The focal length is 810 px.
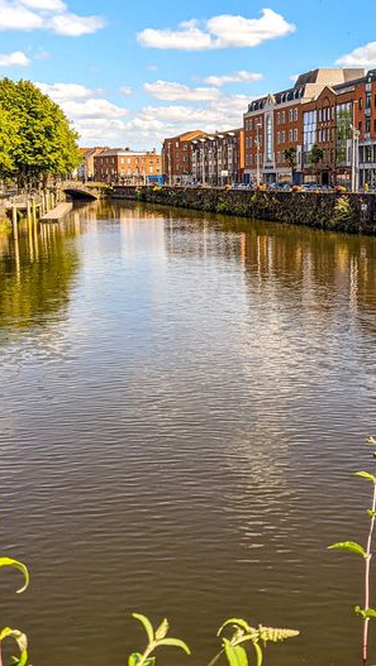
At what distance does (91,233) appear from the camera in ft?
250

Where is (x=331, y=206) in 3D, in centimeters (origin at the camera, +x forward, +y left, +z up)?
(7411, -1308, 1158)

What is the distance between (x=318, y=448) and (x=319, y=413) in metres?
2.22

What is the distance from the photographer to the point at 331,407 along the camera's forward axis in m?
18.1

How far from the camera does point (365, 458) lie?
49.0 feet

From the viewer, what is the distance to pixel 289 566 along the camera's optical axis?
11.1 metres

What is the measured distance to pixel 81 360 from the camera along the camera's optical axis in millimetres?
22738

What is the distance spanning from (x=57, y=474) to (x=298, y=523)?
4.44 meters

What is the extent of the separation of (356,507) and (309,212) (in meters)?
67.5

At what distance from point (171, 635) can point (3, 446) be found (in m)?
7.34

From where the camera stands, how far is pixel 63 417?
1752cm

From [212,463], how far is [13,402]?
594 centimetres

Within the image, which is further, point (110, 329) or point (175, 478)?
point (110, 329)

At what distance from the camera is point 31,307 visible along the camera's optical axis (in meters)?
31.9

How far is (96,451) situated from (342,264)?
32.5 m

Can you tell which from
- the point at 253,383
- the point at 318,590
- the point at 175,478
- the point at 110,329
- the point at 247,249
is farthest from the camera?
the point at 247,249

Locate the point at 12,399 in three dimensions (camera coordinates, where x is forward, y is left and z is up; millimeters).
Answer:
(18922, 4068, -1547)

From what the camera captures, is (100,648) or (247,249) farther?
(247,249)

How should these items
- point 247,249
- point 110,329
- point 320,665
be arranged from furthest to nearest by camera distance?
point 247,249 → point 110,329 → point 320,665

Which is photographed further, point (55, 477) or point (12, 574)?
point (55, 477)

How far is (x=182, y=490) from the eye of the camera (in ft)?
44.8

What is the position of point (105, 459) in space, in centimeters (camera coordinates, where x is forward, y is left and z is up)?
(1508, 151, -233)

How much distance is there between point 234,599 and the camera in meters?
10.3
